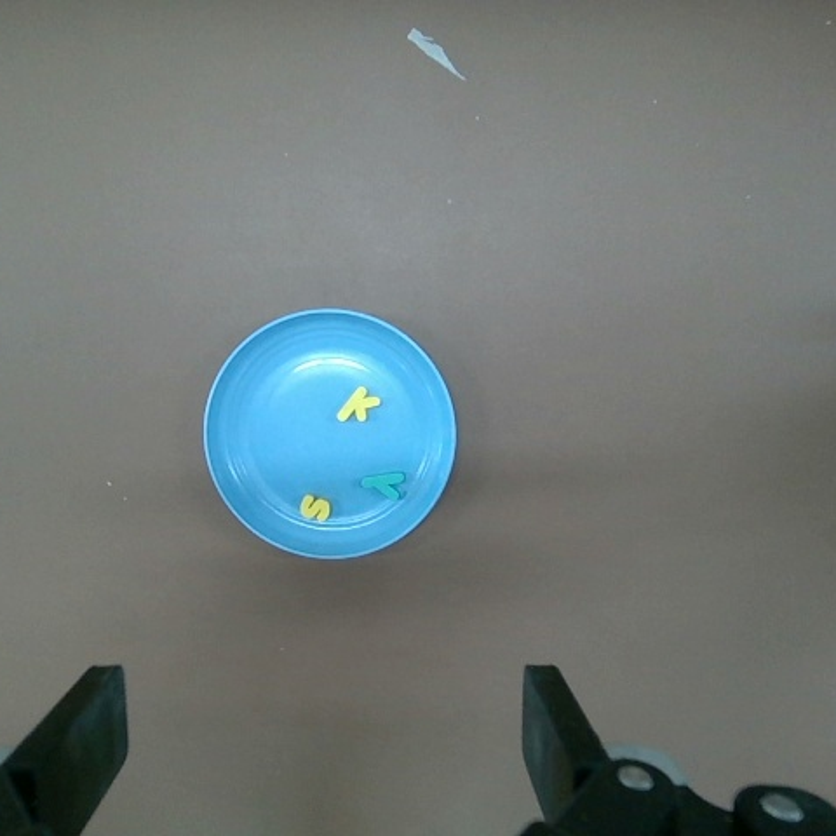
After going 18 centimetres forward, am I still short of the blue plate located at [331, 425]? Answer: Yes.
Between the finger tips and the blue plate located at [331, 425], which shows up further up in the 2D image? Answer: In the 2D image, the blue plate located at [331, 425] appears further up.
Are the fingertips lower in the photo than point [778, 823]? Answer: No.
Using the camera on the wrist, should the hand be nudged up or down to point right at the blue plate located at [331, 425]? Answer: Camera frame says up.
